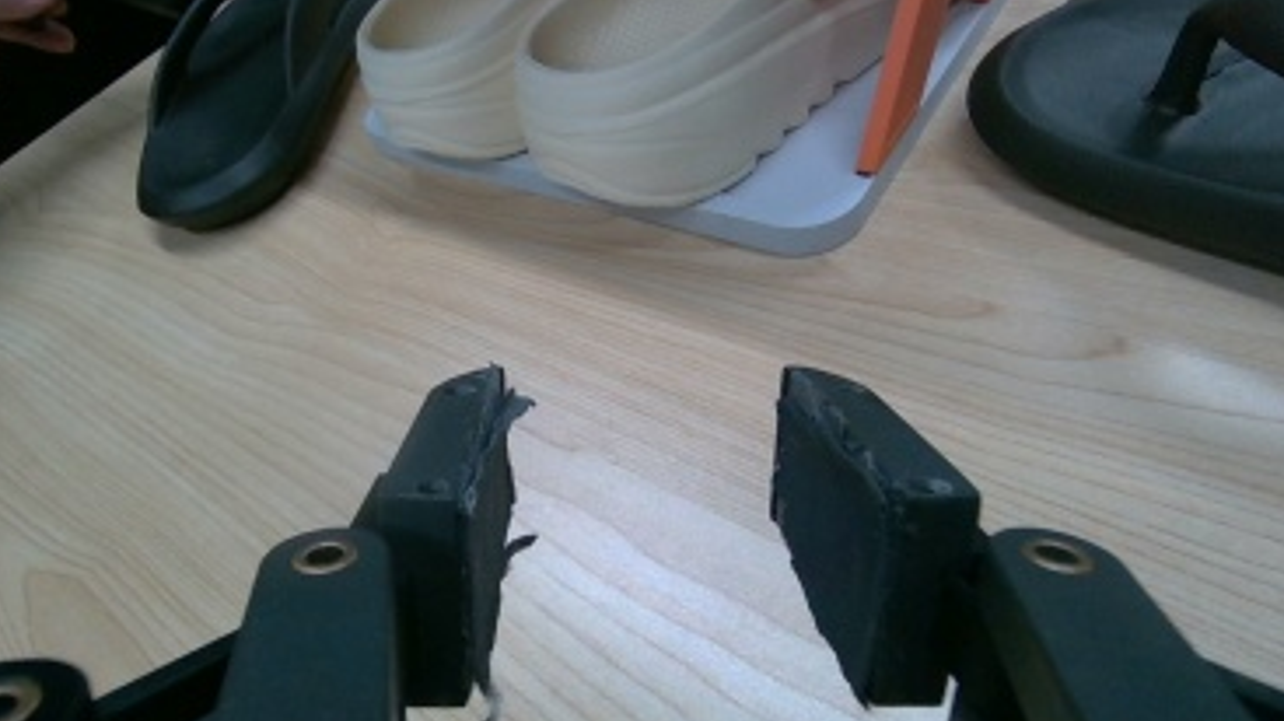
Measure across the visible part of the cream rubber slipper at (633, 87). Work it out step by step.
Physical size ≈ 11.4 cm
Opposite edges: (519, 87), (834, 87)
Size in pixels = 834 - 519 = 315 px
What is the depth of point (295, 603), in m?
0.064
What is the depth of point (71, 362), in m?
0.326
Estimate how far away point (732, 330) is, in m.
0.241
